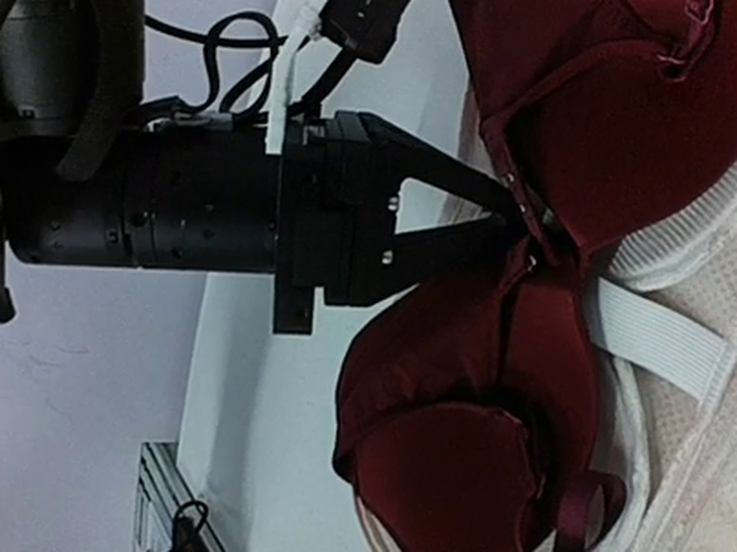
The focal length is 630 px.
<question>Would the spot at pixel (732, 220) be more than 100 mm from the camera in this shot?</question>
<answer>Yes.</answer>
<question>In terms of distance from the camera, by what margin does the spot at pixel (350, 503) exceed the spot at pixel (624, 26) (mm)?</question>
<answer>Just about 164 mm.</answer>
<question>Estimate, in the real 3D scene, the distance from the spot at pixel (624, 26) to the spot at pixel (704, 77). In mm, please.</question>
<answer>Roughly 36 mm.</answer>
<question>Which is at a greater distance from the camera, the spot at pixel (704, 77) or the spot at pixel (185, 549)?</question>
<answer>The spot at pixel (185, 549), by depth.</answer>
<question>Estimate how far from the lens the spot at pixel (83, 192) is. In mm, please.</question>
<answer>Looks like 208 mm.</answer>
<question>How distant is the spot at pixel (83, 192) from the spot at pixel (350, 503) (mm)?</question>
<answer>245 mm</answer>
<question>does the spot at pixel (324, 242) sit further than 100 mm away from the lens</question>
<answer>Yes.</answer>
